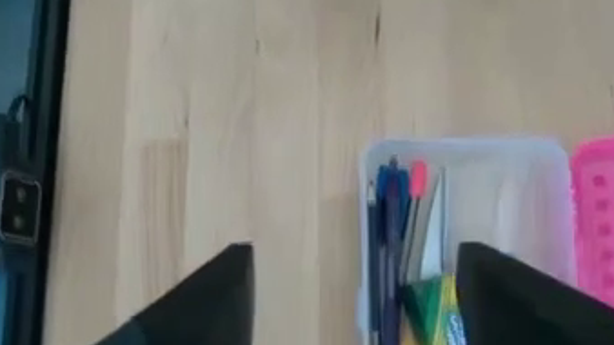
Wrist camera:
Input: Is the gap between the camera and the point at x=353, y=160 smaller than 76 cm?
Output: yes
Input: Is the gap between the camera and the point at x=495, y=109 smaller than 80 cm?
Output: yes
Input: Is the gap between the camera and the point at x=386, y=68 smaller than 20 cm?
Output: no
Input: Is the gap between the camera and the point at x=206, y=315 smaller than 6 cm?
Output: no
